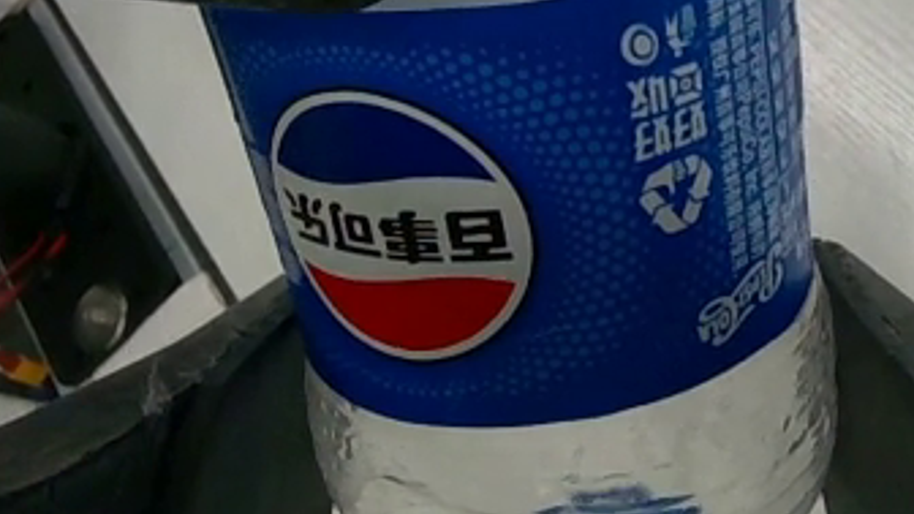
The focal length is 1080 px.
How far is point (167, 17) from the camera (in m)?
0.51
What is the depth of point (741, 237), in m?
0.10
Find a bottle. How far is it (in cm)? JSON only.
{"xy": [526, 164], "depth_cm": 9.0}
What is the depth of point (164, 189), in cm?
48.3
